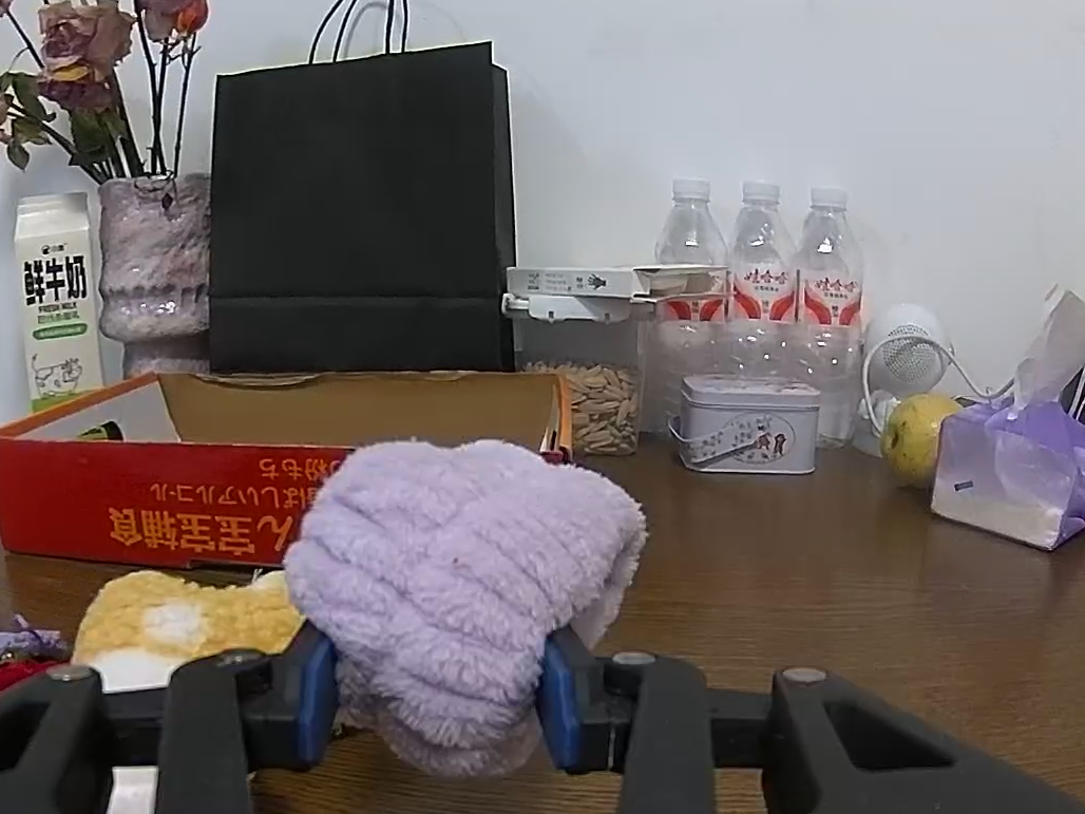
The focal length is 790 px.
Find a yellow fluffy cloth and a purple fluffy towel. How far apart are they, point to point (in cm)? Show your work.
Yellow fluffy cloth: at (145, 626), depth ≈ 22.9 cm
Purple fluffy towel: at (437, 564), depth ≈ 12.8 cm
Gap across the image ≈ 10.0 cm
Depth gap = 22.9 - 12.8 = 10.1 cm
Total distance = sqrt(gap across the image^2 + depth gap^2) = sqrt(10.0^2 + 10.1^2) = 14.2 cm
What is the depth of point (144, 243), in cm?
65.3
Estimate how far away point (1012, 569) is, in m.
0.363
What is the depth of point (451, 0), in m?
0.666
